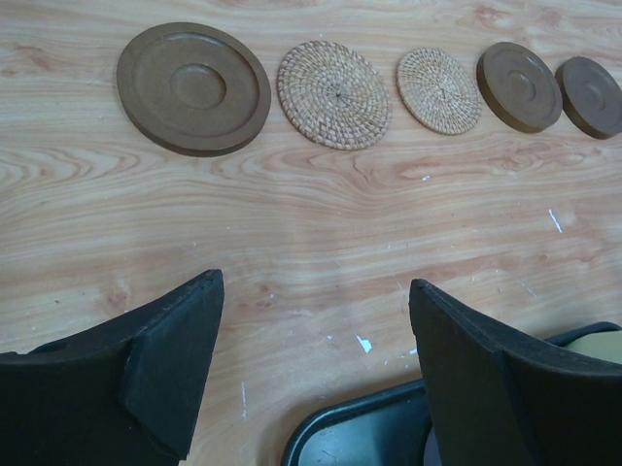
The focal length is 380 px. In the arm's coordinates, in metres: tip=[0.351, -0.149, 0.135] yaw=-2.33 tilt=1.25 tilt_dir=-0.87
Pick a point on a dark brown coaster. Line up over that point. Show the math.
Dark brown coaster: pixel (193, 101)
Spot straight below the gripper: (258, 322)
Offset right in the image: about -0.064 m
Offset up in the image: about 0.154 m
Image right, in the arm's axes = (cos(yaw), sin(yaw)) = (cos(-2.33), sin(-2.33)) = (-0.688, -0.725)
Image up, in the arm's axes = (-sin(yaw), cos(yaw)) = (0.725, -0.688)
Move = offset right * image right + offset up * image up = -0.064 * (-0.688, -0.725) + 0.154 * (0.725, -0.688) = (0.156, -0.060) m
Goal = tip + move = (0.351, -0.149) + (0.156, -0.060) = (0.507, -0.209) m
Length of the move = sqrt(0.156^2 + (-0.060)^2) = 0.167 m
Already lined up (within 0.02 m)? 0.167 >= 0.02, so no
